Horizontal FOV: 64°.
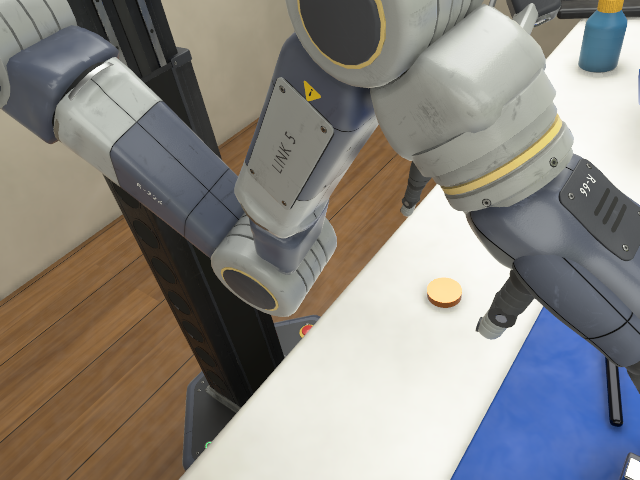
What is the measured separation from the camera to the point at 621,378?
1.931ft

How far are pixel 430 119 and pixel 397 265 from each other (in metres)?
0.591

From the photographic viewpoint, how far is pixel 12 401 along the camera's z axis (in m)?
1.625

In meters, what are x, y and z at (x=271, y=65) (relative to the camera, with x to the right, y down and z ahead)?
(-0.260, -0.935, 2.769)

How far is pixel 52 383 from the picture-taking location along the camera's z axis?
1.655 m

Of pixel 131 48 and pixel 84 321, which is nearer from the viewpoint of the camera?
pixel 131 48

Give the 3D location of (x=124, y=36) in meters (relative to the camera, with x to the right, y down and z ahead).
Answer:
(-0.258, -0.268, 0.681)

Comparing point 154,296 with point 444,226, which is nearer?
point 444,226

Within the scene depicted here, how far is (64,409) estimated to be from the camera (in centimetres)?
157.4

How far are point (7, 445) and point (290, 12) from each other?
5.642ft

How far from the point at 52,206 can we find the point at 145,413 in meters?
0.987

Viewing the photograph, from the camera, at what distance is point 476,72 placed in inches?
7.78

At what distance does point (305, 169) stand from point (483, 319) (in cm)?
14.8

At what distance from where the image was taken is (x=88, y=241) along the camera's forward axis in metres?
2.196

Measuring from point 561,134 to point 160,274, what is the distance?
0.848 m

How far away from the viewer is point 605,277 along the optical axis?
213 mm

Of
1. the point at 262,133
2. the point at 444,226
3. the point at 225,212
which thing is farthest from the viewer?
the point at 444,226

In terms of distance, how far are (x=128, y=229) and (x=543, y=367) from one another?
6.393 feet

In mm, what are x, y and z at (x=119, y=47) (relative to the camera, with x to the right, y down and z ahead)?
(-262, -252, 675)

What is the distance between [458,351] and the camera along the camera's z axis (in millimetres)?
659

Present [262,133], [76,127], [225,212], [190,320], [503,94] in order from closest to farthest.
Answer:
[503,94] < [262,133] < [76,127] < [225,212] < [190,320]

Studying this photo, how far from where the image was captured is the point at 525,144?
20.5cm

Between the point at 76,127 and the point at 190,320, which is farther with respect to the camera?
the point at 190,320
